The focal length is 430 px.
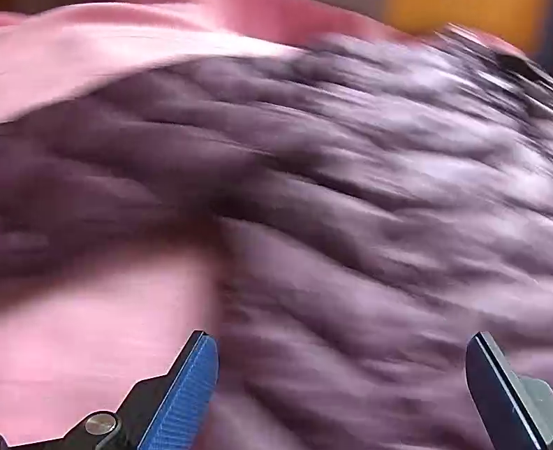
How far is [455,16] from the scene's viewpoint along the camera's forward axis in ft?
2.857

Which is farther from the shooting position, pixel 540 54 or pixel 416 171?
pixel 540 54

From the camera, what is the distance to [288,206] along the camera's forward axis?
0.710 feet

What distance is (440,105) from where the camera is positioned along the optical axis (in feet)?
0.995

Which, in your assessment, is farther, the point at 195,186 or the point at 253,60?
the point at 253,60

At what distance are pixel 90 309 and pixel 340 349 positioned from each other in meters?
0.118

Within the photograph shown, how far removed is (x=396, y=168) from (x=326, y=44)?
15.9 centimetres

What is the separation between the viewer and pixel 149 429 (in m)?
0.076

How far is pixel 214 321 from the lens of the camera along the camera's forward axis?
0.194m

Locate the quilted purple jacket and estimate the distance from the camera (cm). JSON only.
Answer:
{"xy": [448, 253], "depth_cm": 20.4}

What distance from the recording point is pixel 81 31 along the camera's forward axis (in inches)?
15.66

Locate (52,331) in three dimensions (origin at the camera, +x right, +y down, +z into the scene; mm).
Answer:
(-108, 49, 180)

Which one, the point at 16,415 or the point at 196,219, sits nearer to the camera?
the point at 16,415

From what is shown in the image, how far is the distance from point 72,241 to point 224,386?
0.386ft

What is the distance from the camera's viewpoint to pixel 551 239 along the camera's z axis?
8.58 inches

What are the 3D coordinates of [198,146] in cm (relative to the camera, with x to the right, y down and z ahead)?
(-4.4, -4.3, 23.5)

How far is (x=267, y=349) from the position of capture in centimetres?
16.1
